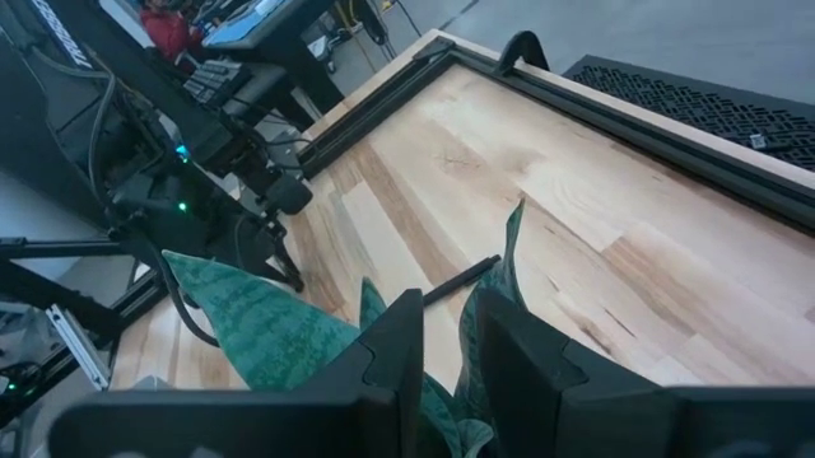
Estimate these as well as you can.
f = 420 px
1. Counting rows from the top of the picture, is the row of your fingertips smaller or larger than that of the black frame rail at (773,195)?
larger
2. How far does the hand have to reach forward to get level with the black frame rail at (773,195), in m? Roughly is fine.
about 0.18 metres
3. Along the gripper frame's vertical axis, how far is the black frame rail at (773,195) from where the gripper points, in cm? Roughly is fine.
down by 2 centimetres
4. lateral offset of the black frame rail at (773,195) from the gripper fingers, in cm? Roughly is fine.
right by 24 centimetres
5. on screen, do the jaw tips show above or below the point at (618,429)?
above
